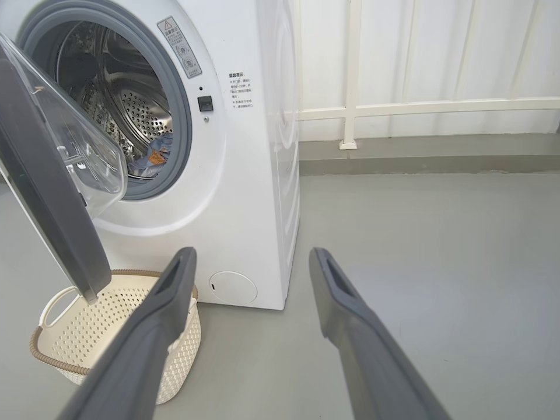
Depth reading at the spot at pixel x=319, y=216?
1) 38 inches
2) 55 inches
1)
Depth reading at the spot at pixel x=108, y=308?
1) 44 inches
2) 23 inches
2)
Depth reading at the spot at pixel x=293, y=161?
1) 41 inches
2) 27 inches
2)
